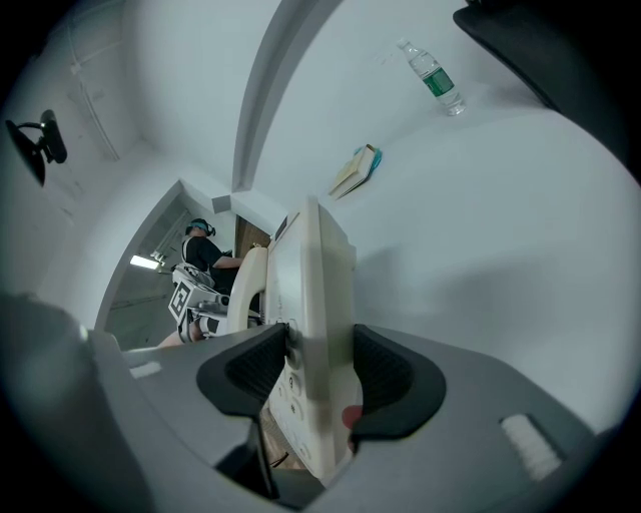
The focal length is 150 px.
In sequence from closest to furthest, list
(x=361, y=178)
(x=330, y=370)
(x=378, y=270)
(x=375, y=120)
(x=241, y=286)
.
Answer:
1. (x=330, y=370)
2. (x=241, y=286)
3. (x=378, y=270)
4. (x=361, y=178)
5. (x=375, y=120)

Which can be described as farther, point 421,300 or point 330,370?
point 421,300

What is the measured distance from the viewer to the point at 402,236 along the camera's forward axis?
0.235 metres

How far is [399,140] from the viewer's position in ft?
1.463

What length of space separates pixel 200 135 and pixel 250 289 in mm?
1617

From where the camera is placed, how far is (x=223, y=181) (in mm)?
1382

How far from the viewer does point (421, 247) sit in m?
0.193

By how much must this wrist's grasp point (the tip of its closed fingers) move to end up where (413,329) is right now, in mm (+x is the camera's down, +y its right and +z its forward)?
(33, 111, 38)

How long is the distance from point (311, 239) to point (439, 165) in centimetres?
31.6

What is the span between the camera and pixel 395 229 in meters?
0.258

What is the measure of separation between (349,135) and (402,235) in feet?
2.611

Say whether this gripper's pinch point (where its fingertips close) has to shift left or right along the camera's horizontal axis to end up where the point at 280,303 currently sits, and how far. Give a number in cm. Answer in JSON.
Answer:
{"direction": "left", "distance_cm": 2.4}

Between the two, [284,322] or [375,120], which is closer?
[284,322]

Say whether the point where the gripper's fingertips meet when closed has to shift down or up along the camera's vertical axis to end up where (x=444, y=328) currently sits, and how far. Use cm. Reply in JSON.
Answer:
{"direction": "down", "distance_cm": 2.2}

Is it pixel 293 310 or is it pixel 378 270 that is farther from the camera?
pixel 378 270

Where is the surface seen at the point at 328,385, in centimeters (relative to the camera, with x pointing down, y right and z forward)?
(7.6, 0.4, 7.0)

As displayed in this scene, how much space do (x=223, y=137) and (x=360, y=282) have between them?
4.477ft

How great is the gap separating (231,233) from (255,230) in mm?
795

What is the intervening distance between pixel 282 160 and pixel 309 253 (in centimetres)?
126.0

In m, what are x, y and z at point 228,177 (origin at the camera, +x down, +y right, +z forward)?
(-0.747, -0.914, 1.281)

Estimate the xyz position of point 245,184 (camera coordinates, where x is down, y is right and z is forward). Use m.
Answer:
(-0.772, -0.849, 1.531)

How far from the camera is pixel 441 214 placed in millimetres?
186

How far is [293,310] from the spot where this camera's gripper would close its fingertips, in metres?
0.023

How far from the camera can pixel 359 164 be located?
45.4 cm

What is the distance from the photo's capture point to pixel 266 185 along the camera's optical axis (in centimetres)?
143.1

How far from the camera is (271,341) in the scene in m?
0.079

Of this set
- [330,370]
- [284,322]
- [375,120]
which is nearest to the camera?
[330,370]
